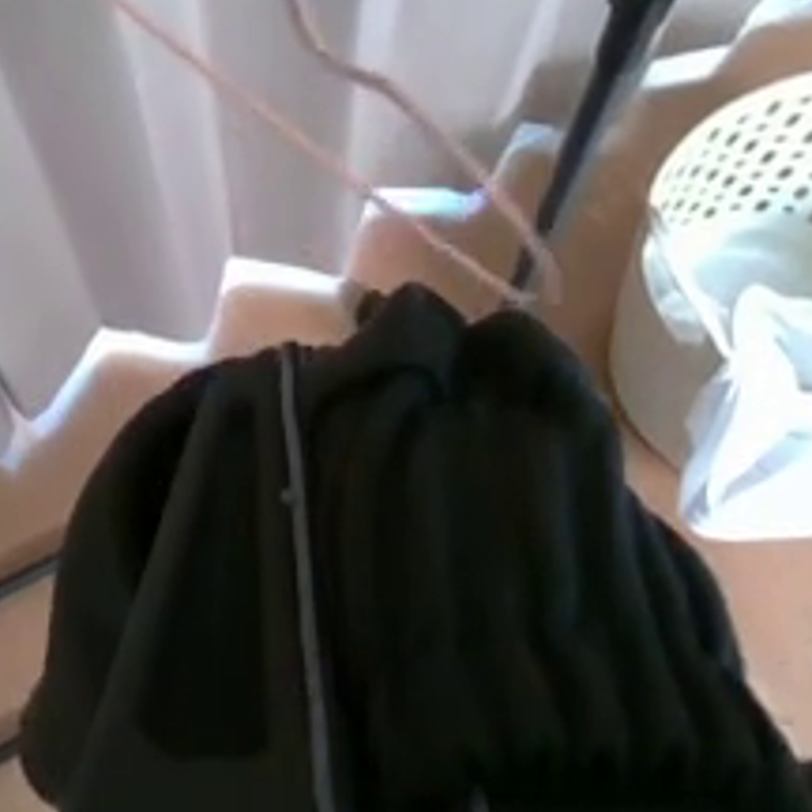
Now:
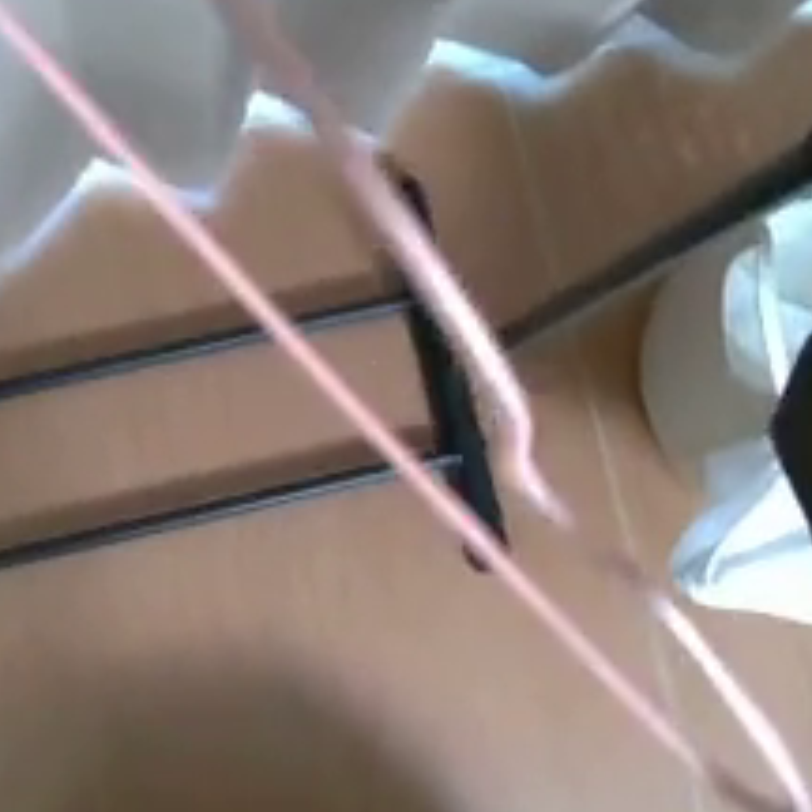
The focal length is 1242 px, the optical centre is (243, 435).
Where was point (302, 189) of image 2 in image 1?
[283, 322]
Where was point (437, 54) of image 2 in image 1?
[366, 189]
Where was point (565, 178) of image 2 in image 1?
[502, 258]
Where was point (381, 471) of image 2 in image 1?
hidden
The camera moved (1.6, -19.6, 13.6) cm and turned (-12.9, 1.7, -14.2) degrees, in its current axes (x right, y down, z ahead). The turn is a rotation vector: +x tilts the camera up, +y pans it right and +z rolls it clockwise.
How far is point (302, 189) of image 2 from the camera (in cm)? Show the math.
Match in image 1: (283, 322)
Lens distortion: small
With the camera's turn undone = (283, 322) rotated by (12.9, -1.7, 14.2) degrees = (311, 42)
Parallax in y = 42 - 189 = -147 px
Pixels from centre = 42 - 435 = -393 px
Depth = (focal length · move down - pixels from centre · move ahead) / parallax = (1242 · (-19.6) - (-393) · 13.6) / (-147) = (-24343.2 - (-5344.8)) / (-147) = -18998.4 / (-147) = 129.2 cm
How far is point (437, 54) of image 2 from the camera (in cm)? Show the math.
Match in image 1: (366, 189)
Lens distortion: small
With the camera's turn undone = (366, 189) rotated by (12.9, -1.7, 14.2) degrees = (433, -79)
Parallax in y = -79 - 54 = -133 px
Pixels from centre = -79 - 435 = -514 px
Depth = (focal length · move down - pixels from centre · move ahead) / parallax = (1242 · (-19.6) - (-514) · 13.6) / (-133) = (-24343.2 - (-6990.4)) / (-133) = -17352.8 / (-133) = 130.5 cm
